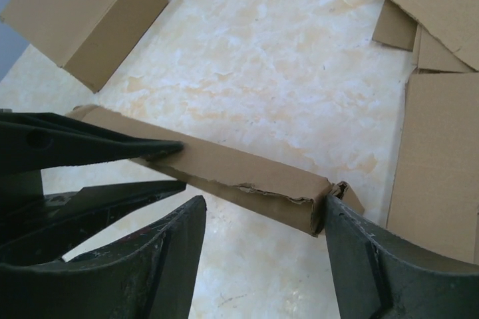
How far in front of the end effector tip, along its axis, is the plain brown corrugated paper box at column 84, row 32? Round it.
The approach depth from the fingertips to the plain brown corrugated paper box at column 84, row 32 is about 32 centimeters.
Is the cardboard at column 271, row 187 within a radius of 2 centimeters around the gripper fingertips? Yes or no?
yes
Is the plain brown corrugated paper box at column 84, row 32 to the gripper's left or to its right?
Horizontally, the plain brown corrugated paper box at column 84, row 32 is offset from the gripper to the left.
